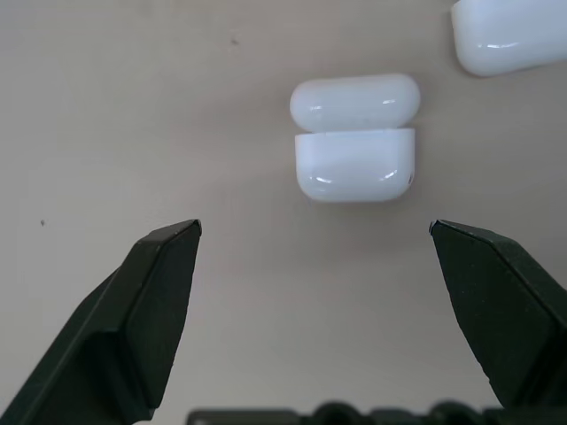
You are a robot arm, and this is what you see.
the white case at (355, 140) z distance from camera (cm): 13.4
depth reading for pixel (168, 350) (cm): 7.4
which farther pixel (462, 263) vs pixel (378, 178): pixel (378, 178)
closer to viewer pixel (126, 363) vs pixel (425, 119): pixel (126, 363)
3D dist pixel (278, 125) to the white case at (355, 140) (cm): 3.7
pixel (359, 170) camera depth (cm): 13.4
